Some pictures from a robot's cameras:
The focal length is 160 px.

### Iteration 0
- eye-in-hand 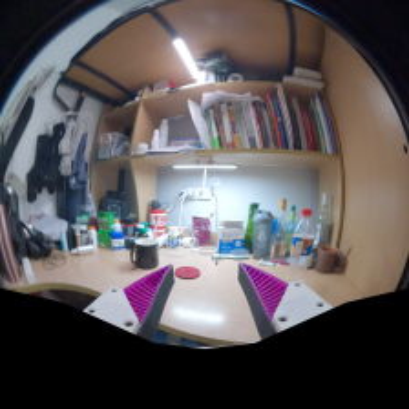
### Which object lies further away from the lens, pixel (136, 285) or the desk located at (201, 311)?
desk located at (201, 311)

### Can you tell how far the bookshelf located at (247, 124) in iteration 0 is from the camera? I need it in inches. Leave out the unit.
25.5

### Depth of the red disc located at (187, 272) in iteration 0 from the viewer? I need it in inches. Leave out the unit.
20.6


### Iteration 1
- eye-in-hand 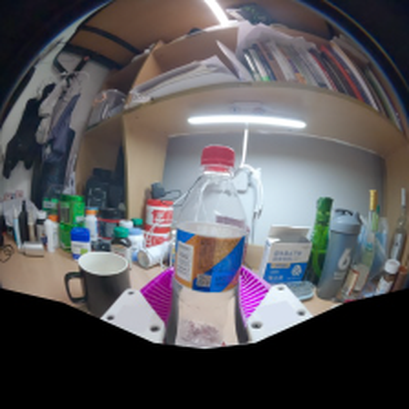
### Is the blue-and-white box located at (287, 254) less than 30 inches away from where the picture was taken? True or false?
true

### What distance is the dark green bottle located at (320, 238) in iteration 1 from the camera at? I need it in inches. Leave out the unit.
13.7

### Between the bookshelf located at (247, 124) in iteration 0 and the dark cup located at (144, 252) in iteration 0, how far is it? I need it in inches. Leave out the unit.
26.9

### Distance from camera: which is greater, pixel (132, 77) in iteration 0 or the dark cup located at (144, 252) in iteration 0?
pixel (132, 77) in iteration 0

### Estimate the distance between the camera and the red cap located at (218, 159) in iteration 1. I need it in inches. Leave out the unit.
4.4

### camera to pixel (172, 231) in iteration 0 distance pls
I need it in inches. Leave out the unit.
31.4

